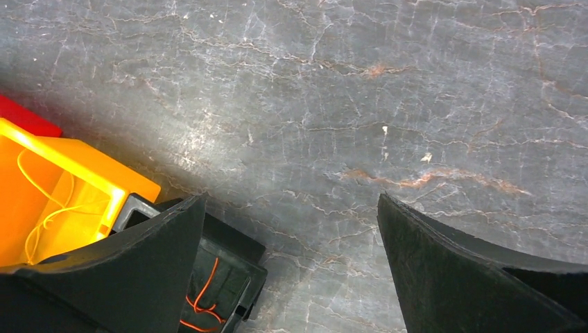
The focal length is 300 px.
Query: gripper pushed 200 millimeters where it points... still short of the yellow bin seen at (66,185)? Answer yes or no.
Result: No.
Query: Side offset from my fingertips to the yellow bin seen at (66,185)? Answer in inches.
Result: 9.1 inches left.
